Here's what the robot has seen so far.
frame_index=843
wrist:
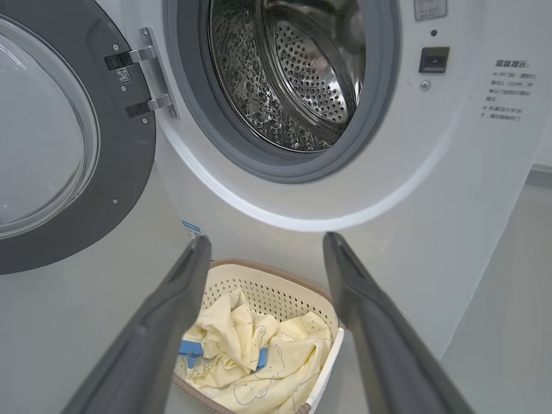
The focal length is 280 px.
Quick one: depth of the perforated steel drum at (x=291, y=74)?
about 0.624 m

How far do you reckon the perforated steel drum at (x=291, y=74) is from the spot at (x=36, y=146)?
about 0.488 m

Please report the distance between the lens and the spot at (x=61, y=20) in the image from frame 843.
about 0.336 m

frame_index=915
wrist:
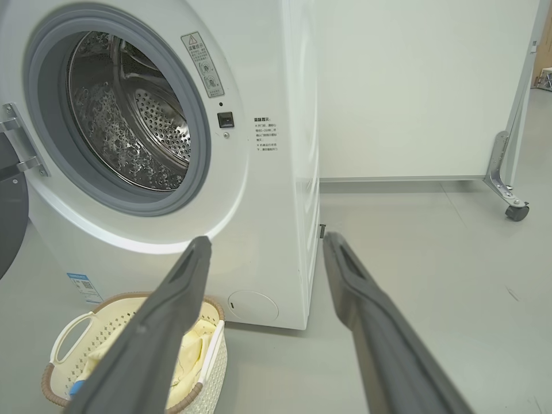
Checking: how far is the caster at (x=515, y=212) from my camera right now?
about 0.864 m

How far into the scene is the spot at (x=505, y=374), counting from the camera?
about 0.504 m

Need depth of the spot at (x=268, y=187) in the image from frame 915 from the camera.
about 0.424 m

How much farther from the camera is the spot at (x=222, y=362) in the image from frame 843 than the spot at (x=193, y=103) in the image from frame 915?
0.073 m

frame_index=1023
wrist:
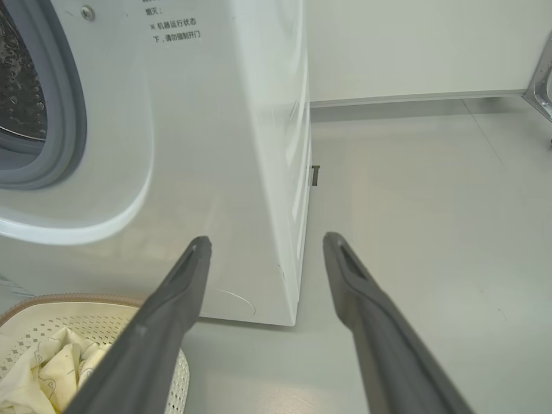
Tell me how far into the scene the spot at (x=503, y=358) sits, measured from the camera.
about 0.389 m

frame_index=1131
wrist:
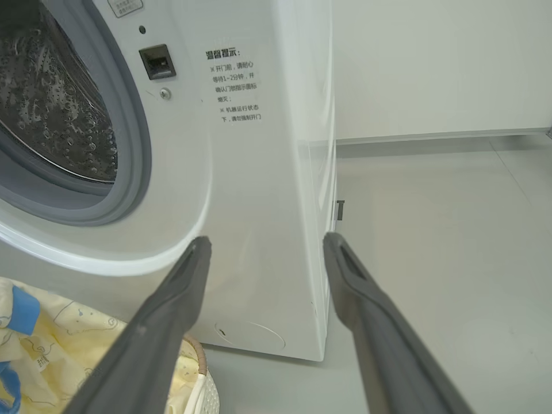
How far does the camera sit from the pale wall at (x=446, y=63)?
about 0.706 m

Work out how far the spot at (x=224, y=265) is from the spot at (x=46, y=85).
about 0.476 m

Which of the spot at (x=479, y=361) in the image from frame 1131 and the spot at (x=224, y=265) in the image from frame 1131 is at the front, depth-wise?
the spot at (x=224, y=265) in the image from frame 1131

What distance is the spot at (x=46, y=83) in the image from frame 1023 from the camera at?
about 0.200 m

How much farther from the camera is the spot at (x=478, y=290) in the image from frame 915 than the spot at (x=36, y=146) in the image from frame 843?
0.303 m

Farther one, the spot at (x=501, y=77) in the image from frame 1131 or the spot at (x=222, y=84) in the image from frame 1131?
the spot at (x=501, y=77) in the image from frame 1131

